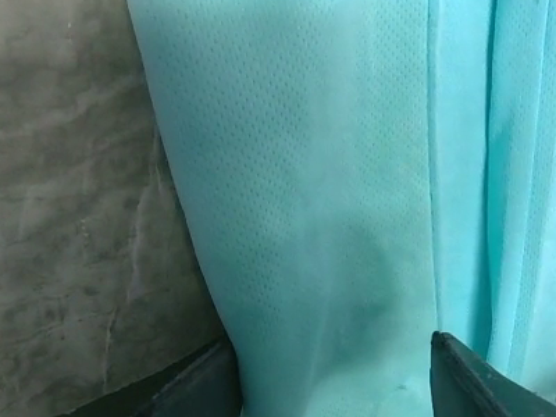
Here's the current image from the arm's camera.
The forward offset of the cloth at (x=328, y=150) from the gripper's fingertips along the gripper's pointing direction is 0.031m.
